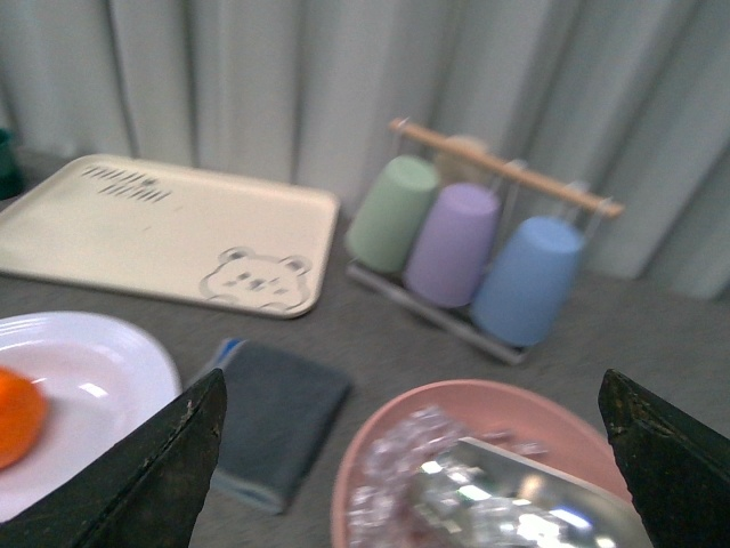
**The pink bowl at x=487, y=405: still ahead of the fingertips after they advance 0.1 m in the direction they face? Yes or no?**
Yes.

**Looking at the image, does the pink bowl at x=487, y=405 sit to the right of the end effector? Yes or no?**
Yes.

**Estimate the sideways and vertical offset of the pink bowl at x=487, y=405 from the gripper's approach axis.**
0.081 m right, then 0.176 m down.

